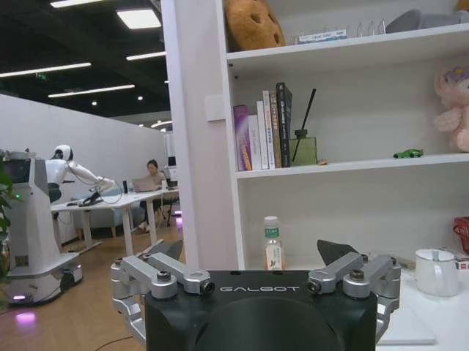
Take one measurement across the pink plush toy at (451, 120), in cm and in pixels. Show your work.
Physical size ≈ 24.9 cm
Edge pixels: (451, 69), (451, 148)
Size in pixels = 148 - 69 = 79 px
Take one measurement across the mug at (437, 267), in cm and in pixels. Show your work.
Physical size ≈ 11.8 cm
Edge pixels: (437, 249), (437, 295)
Size in pixels = 295 - 249 = 46 px
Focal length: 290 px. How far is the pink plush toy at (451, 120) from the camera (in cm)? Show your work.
Distance = focal length · physical size / size in pixels = 290 · 24.9 / 79 = 91.4 cm
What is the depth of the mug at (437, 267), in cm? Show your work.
Distance = focal length · physical size / size in pixels = 290 · 11.8 / 46 = 74.4 cm
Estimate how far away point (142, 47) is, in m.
5.815
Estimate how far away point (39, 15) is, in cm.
427.7
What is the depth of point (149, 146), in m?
6.224
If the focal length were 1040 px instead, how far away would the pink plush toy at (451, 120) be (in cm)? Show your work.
Distance = focal length · physical size / size in pixels = 1040 · 24.9 / 79 = 327.8 cm
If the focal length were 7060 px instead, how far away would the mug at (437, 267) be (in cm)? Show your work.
Distance = focal length · physical size / size in pixels = 7060 · 11.8 / 46 = 1811.0 cm
